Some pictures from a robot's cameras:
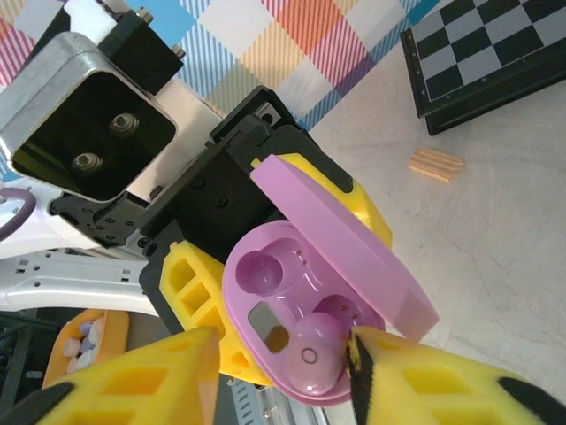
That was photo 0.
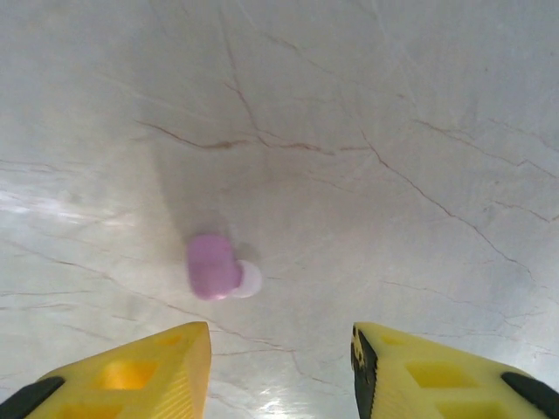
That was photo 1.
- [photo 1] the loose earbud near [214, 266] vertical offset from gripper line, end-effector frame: 0.4in up.
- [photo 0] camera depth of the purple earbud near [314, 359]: 3.6in.
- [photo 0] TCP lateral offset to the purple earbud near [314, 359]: 0.3in to the right.
